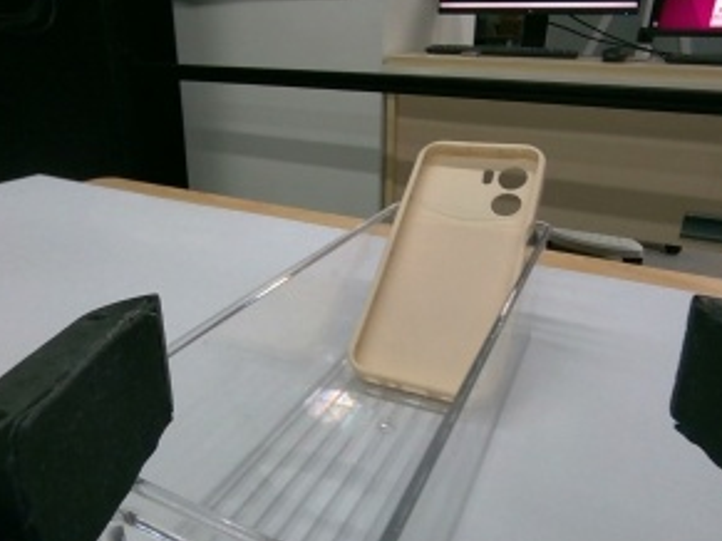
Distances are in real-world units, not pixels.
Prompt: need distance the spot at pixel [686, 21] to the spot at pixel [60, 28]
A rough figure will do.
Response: roughly 6 feet

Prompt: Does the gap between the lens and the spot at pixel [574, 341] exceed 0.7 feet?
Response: yes

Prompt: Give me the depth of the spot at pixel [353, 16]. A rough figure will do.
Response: roughly 5 feet

